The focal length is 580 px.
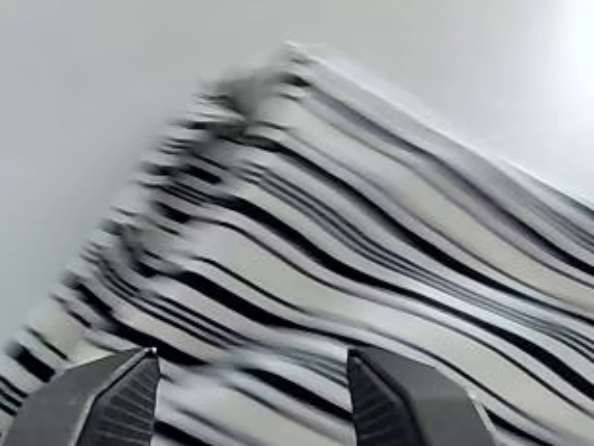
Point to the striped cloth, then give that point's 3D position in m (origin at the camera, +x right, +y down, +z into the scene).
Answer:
[458,333], at (0.050, 0.034, 0.182)

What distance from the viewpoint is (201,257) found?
17.2cm

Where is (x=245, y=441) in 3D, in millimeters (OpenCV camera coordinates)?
(-13, 56, 144)

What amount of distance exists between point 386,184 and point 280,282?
0.05 meters

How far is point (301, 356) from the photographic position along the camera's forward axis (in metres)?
0.16

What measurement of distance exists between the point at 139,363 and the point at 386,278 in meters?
0.11

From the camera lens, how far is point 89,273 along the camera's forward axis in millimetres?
166

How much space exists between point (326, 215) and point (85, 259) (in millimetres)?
76

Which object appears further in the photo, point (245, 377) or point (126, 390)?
point (245, 377)

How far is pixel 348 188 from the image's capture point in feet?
0.65

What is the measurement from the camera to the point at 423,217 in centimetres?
20.1

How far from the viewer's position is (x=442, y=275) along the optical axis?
193mm

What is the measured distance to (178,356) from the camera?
0.16 metres

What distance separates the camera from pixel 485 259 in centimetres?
19.9

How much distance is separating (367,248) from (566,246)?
0.236 ft

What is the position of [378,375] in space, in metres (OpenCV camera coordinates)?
(0.012, 0.021, 0.081)
